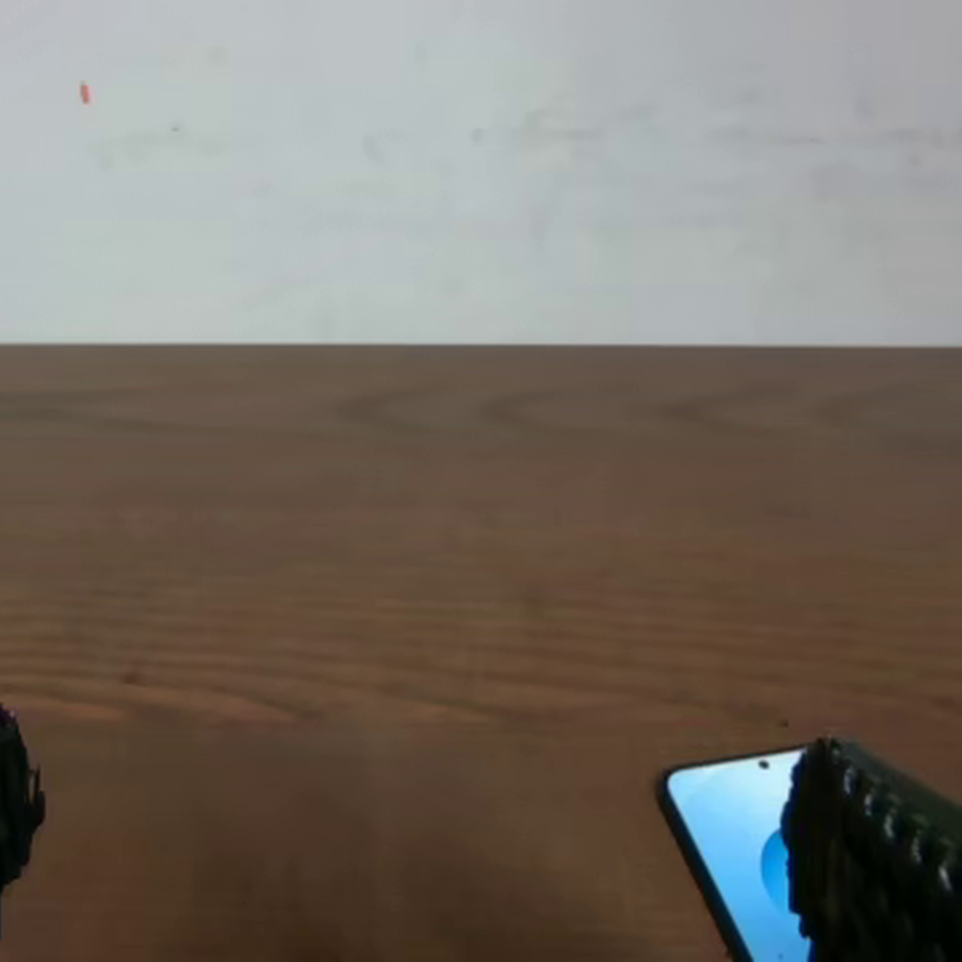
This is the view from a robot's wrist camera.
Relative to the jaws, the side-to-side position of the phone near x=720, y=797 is 101mm right.
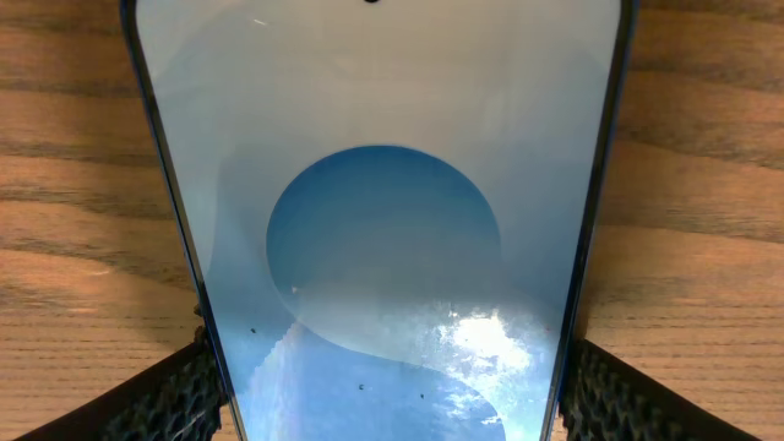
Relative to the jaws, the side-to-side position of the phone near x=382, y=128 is 1mm left.
